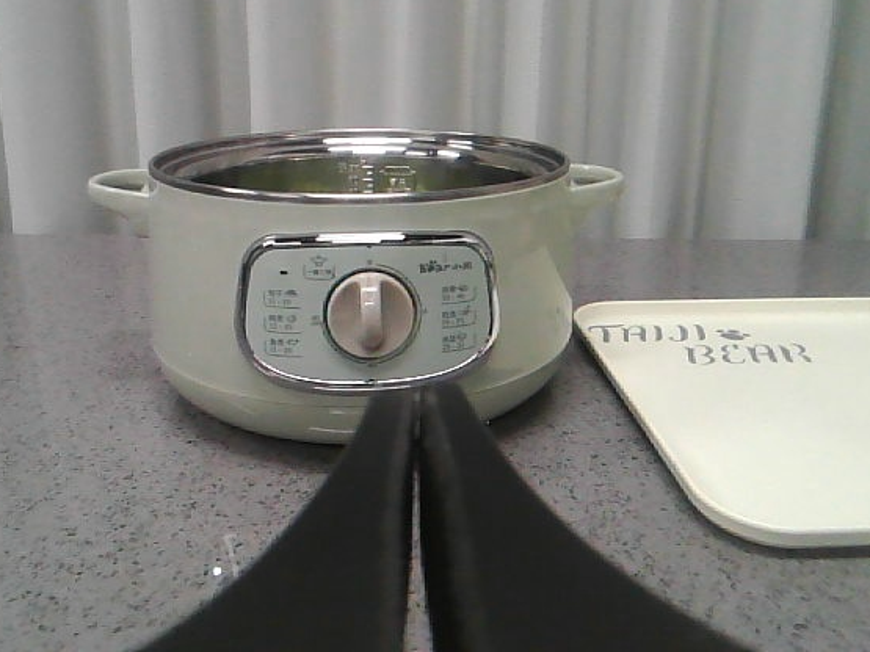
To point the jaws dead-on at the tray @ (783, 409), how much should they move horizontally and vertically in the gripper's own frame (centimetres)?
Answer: Right by 20.6 cm / down by 17.0 cm
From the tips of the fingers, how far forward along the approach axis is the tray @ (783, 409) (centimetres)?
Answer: 25.9 cm
